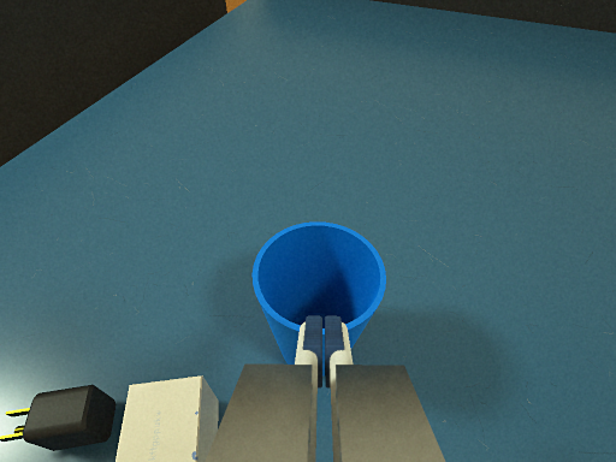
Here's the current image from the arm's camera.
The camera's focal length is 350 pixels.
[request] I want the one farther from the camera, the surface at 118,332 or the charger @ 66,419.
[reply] the surface at 118,332
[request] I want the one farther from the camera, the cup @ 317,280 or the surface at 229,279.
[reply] the surface at 229,279
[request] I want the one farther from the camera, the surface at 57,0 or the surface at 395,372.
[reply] the surface at 57,0
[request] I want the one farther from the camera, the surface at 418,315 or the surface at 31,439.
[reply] the surface at 418,315
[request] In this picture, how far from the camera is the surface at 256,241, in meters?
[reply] roughly 0.318 metres
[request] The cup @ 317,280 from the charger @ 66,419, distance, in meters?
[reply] roughly 0.161 metres
